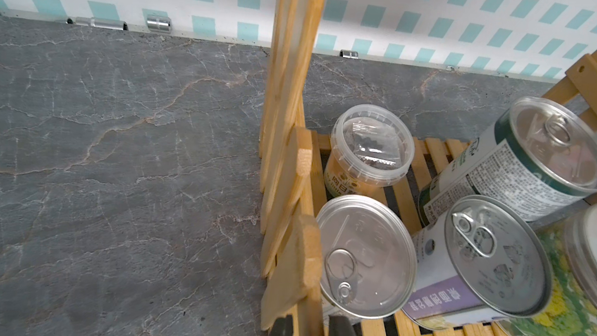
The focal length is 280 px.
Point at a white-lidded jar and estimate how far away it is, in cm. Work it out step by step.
Pixel: (372, 153)
Edge pixels: (331, 150), (414, 150)
Apparent span = 414 - 331 = 83 px
Physical span ≈ 6.9 cm
Depth = focal length × physical span / apparent span = 280 × 6.9 / 83 = 23.3 cm
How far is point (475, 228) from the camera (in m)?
0.186
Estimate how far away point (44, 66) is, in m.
0.285
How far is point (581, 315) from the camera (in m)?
0.180
